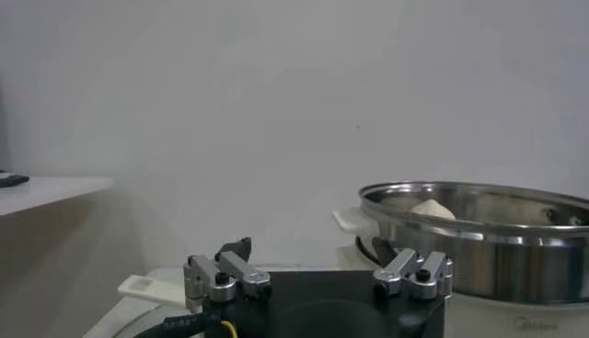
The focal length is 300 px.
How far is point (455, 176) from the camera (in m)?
0.687
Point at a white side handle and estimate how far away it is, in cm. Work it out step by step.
Location: (356, 223)
Edges: (336, 221), (376, 221)
Size in the image = 376 - 336 = 40 px
Real size: about 5.0 cm
Distance = focal length * real size / size in the image = 300 * 5.0 / 40 = 37.5 cm
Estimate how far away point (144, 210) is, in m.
0.688
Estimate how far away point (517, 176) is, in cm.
68.9
